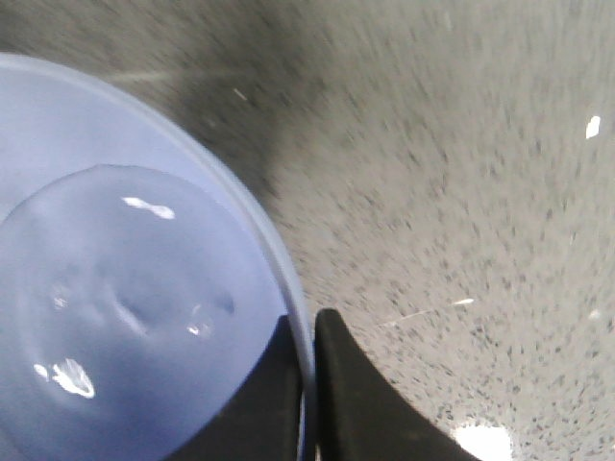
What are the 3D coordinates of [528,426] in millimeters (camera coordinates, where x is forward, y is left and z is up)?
(205, -94, -89)

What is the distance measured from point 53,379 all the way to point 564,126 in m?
0.216

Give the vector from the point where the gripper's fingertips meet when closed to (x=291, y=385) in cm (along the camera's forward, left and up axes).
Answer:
(-3.6, 0.4, 0.3)

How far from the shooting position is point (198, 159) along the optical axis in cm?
14.9

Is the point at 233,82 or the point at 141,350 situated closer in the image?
the point at 141,350

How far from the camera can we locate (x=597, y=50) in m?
0.198

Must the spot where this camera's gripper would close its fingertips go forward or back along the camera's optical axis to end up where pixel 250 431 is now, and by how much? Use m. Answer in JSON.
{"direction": "back", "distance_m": 0.050}

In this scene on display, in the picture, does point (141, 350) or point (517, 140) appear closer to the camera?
point (141, 350)

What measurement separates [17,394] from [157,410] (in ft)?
0.145

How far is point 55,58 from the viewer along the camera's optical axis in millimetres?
228

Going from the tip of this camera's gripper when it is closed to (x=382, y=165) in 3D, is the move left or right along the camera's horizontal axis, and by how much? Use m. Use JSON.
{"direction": "right", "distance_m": 0.031}

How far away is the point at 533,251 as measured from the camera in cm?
20.3

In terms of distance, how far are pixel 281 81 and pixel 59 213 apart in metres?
0.111

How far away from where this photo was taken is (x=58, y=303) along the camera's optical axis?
152 mm

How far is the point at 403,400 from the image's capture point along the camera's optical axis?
0.250 ft

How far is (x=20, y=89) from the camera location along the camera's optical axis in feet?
0.429

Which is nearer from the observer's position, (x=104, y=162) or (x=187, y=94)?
(x=104, y=162)

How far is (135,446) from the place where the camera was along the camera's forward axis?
0.494 ft

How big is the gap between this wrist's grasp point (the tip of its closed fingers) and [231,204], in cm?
5.7

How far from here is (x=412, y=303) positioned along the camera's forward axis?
0.209 metres

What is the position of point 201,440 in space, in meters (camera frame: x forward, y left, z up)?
(0.066, 0.015, -0.030)

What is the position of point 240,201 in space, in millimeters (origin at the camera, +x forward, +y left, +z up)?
(147, 22, 6)

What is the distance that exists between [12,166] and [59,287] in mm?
40

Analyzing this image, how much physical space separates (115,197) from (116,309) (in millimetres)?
36

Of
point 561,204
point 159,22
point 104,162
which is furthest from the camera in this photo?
point 159,22

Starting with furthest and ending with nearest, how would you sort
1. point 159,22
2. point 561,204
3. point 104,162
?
point 159,22 > point 561,204 > point 104,162

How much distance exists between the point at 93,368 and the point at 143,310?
2.5 cm
